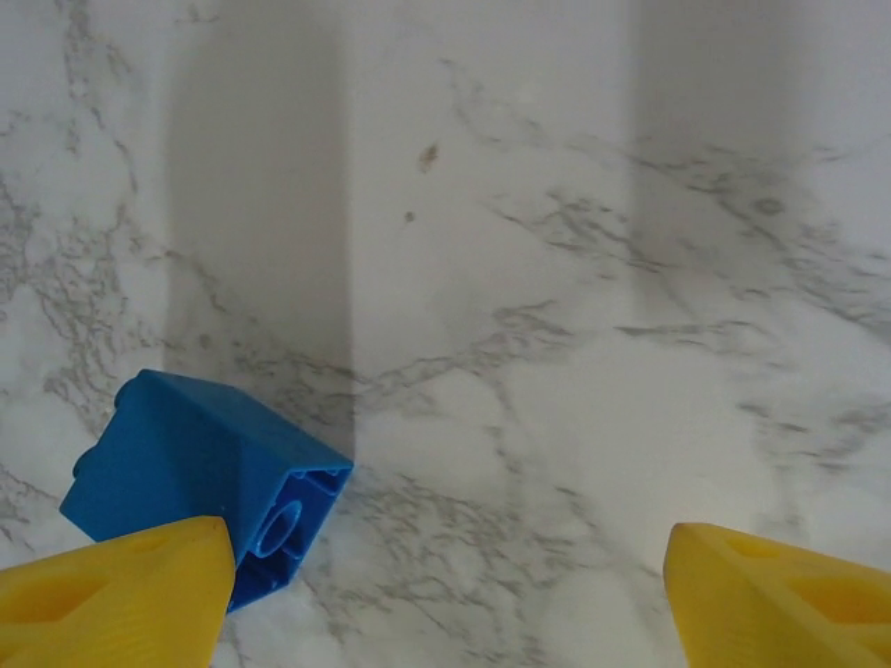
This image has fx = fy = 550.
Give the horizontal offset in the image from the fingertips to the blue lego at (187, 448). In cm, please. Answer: 4.8 cm to the left
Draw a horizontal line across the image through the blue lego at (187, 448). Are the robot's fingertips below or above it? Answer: below
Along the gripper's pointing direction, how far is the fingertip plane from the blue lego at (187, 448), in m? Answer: 0.012 m
